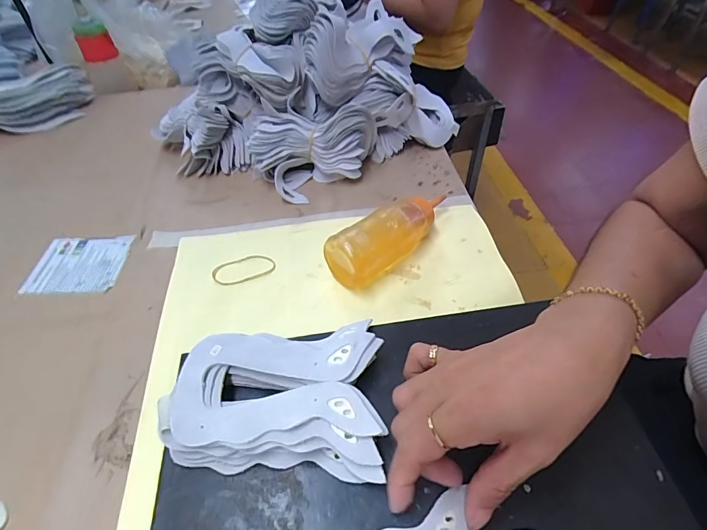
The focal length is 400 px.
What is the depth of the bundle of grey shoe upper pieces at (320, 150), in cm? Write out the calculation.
Endpoints: (247, 144), (375, 144)
True span ≈ 14.6 cm
Apparent span = 375 - 247 = 128 px
Distance = focal length * true span / apparent span = 400 * 14.6 / 128 = 45.6 cm
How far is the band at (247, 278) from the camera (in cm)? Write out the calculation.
Endpoints: (212, 279), (275, 261)
True span ≈ 6.2 cm
Apparent span = sqrt((275 - 212)^2 + (279 - 261)^2) = 66 px
Distance = focal length * true span / apparent span = 400 * 6.2 / 66 = 37.6 cm
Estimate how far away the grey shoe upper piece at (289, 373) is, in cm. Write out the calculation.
Endpoints: (169, 408), (383, 341)
True span ≈ 14.6 cm
Apparent span = sqrt((383 - 169)^2 + (408 - 341)^2) = 224 px
Distance = focal length * true span / apparent span = 400 * 14.6 / 224 = 26.1 cm
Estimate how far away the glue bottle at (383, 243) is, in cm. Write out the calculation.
Endpoints: (326, 263), (444, 197)
True span ≈ 12.9 cm
Apparent span = sqrt((444 - 326)^2 + (263 - 197)^2) = 135 px
Distance = focal length * true span / apparent span = 400 * 12.9 / 135 = 38.2 cm
